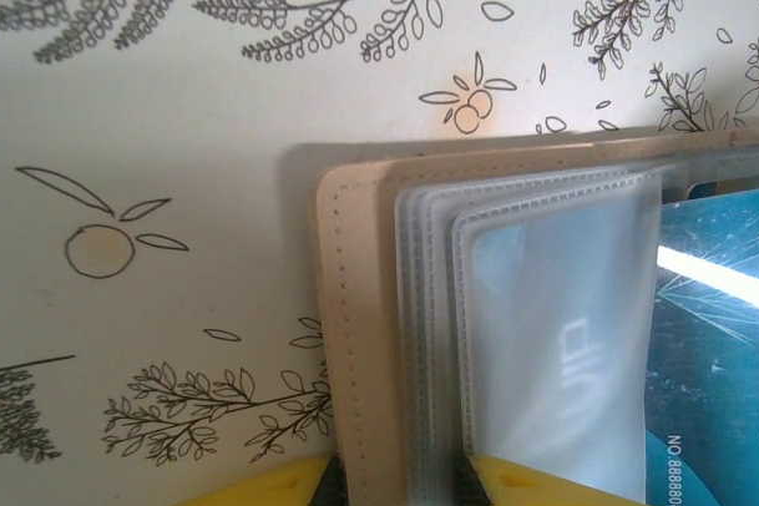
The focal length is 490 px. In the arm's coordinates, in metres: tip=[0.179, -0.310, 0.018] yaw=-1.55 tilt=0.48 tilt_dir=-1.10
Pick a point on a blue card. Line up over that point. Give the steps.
Blue card: at (723, 362)
Where the gripper would land: (399, 477)
Offset right in the image ≈ 0.067 m
Offset up in the image ≈ 0.019 m
Image right, in the arm's axes = (cos(yaw), sin(yaw)) = (cos(-1.55), sin(-1.55)) = (0.021, -1.000)
Image up, in the arm's axes = (-sin(yaw), cos(yaw)) = (1.000, 0.021)
Move = offset right × image right + offset up × image up = 0.067 × (0.021, -1.000) + 0.019 × (1.000, 0.021) = (0.020, -0.067) m
New position = tip + move = (0.179, -0.310) + (0.020, -0.067) = (0.199, -0.377) m
Length of the move = √(0.020² + (-0.067)²) = 0.070 m
Lined up before the move (within 0.02 m)? 0.070 ≥ 0.02, so no
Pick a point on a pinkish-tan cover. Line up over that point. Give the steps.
Pinkish-tan cover: at (359, 375)
Where the gripper would land: (399, 477)
Offset right in the image ≈ -0.009 m
Offset up in the image ≈ 0.023 m
Image right, in the arm's axes = (cos(yaw), sin(yaw)) = (cos(-1.55), sin(-1.55)) = (0.021, -1.000)
Image up, in the arm's axes = (-sin(yaw), cos(yaw)) = (1.000, 0.021)
Move = offset right × image right + offset up × image up = -0.009 × (0.021, -1.000) + 0.023 × (1.000, 0.021) = (0.023, 0.009) m
New position = tip + move = (0.179, -0.310) + (0.023, 0.009) = (0.202, -0.301) m
Length of the move = √(0.023² + 0.009²) = 0.025 m
Lined up before the move (within 0.02 m)? 0.025 ≥ 0.02, so no
